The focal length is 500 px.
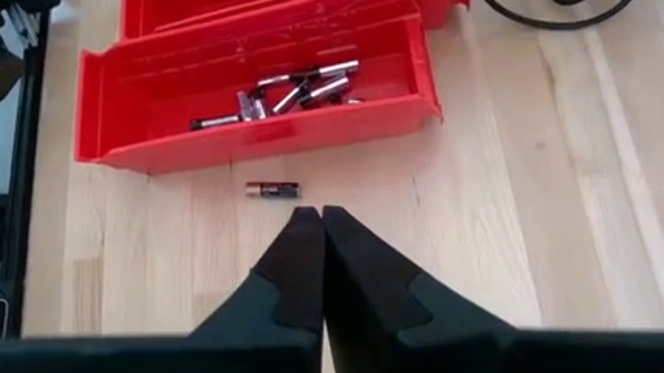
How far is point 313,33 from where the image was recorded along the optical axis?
42.9 centimetres

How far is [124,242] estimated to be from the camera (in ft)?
1.562

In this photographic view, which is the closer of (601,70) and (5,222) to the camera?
(601,70)

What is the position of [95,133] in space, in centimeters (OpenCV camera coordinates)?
(-20.5, -4.5, 41.5)

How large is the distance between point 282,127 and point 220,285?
6.26 inches

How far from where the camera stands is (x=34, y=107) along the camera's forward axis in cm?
53.8

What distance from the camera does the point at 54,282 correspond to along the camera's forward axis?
48.0 centimetres

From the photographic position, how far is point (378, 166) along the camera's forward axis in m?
0.451

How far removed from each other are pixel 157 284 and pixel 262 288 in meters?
0.425

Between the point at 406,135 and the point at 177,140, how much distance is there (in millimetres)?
198

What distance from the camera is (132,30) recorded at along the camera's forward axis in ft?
1.408

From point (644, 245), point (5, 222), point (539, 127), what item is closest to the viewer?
point (644, 245)

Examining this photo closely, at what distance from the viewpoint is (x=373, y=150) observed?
0.455 metres

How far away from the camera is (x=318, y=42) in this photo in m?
0.440

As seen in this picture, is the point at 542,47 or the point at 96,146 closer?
the point at 96,146

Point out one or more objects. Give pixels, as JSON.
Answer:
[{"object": "black cable", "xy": [567, 2]}]

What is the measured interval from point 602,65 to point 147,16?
0.403m

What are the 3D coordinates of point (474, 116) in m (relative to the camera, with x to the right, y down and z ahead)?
(0.121, -0.061, 0.447)
